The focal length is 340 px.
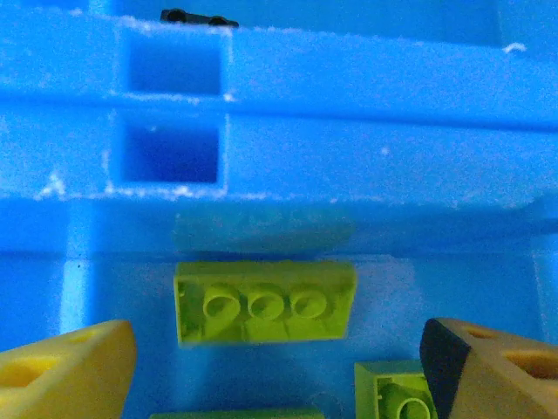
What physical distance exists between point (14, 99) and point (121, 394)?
78 mm

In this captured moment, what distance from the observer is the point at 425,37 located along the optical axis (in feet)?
0.59

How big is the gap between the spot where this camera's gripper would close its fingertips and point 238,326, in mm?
37

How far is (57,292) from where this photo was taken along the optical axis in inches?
5.13

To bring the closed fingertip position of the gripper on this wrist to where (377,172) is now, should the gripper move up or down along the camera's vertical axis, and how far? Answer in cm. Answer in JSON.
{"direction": "up", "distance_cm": 4.0}

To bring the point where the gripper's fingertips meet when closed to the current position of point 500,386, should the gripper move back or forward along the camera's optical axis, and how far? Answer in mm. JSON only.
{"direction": "back", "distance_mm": 29}

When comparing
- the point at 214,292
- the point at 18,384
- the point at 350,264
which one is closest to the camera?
the point at 18,384

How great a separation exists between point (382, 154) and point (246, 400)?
0.12 metres

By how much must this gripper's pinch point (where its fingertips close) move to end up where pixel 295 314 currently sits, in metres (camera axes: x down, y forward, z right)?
(0.003, 0.033, 0.006)

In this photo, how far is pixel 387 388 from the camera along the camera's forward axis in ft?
0.42

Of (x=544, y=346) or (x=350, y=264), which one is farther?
(x=350, y=264)

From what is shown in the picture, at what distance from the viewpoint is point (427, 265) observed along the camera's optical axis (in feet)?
0.50

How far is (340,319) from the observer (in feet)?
0.43

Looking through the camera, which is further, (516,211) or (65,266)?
(65,266)

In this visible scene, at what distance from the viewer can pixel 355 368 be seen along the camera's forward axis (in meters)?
0.14

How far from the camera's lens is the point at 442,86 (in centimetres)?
4.5

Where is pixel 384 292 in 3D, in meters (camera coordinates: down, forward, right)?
(0.036, 0.150, 0.048)

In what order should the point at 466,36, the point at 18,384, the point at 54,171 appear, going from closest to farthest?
the point at 54,171, the point at 18,384, the point at 466,36

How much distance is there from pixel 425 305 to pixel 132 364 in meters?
0.12

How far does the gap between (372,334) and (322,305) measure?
3.5 centimetres

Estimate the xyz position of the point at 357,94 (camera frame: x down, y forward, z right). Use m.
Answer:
(-0.014, 0.043, 0.010)

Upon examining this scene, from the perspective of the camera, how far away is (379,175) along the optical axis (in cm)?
4.3

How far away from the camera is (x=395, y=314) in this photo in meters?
0.15

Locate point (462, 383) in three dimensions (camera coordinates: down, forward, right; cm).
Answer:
(3.9, 7.6, 4.2)

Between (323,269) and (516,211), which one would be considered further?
(323,269)

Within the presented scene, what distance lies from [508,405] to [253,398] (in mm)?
97

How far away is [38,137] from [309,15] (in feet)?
0.55
